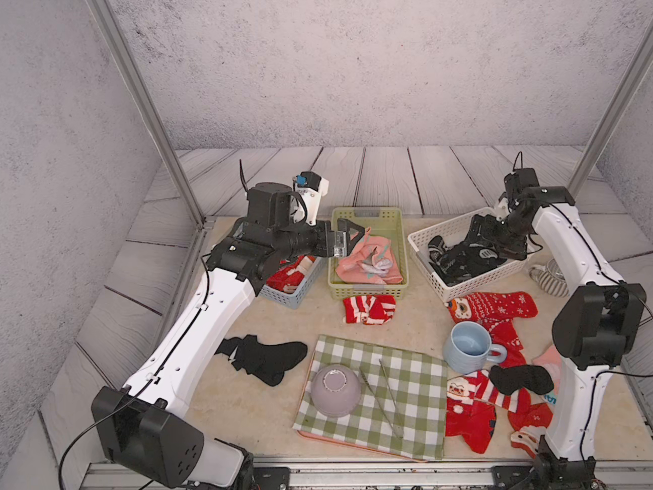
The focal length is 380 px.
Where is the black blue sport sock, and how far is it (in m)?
(442, 258), 1.061 m
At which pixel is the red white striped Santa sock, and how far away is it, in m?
(508, 379), 0.876 m
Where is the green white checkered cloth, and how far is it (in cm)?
(402, 406), 85.1 cm
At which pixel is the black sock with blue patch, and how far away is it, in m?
(268, 364), 0.923 m
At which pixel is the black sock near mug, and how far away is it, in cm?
(538, 378), 85.8 cm
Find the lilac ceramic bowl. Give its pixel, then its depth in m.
(336, 388), 0.810 m
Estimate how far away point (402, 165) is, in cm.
113.1
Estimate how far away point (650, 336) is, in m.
0.900
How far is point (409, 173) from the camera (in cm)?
115.4
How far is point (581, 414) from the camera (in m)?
0.604
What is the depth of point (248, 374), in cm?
89.0
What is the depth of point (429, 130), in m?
1.043
